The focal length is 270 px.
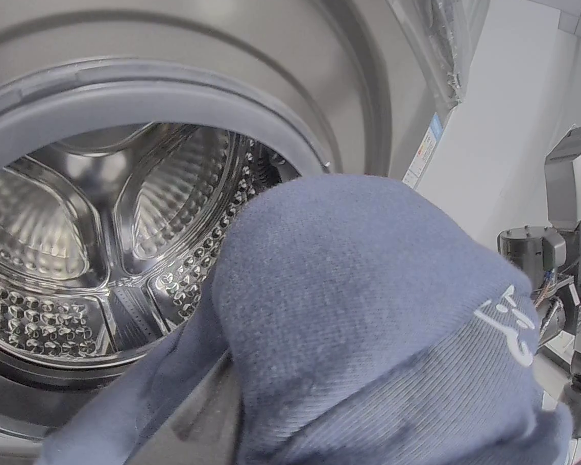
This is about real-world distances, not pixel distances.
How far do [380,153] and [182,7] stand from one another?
200mm

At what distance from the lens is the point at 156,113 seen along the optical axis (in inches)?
3.45

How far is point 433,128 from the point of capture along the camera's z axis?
0.939 feet

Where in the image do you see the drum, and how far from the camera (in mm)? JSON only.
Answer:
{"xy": [71, 243], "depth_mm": 352}

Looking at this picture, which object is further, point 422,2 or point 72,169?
point 72,169

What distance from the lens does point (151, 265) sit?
48.9 cm

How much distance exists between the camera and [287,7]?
10.0 cm

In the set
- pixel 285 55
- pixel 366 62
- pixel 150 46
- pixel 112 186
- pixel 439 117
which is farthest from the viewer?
pixel 112 186

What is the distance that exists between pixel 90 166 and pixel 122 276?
0.240 meters

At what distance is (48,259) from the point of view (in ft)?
1.080

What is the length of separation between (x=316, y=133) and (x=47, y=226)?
415 mm

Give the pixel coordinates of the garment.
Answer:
[366,324]

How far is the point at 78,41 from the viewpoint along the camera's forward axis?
59 mm

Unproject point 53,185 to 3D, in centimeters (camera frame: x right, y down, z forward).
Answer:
(-33.2, -5.8, 28.5)

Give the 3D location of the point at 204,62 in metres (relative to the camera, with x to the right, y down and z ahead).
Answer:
(-0.036, -0.071, 0.094)

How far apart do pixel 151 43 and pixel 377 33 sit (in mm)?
135

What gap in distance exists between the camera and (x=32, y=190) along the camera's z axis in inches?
10.59

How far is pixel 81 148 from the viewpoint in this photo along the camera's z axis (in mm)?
284

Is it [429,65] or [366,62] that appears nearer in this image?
[366,62]
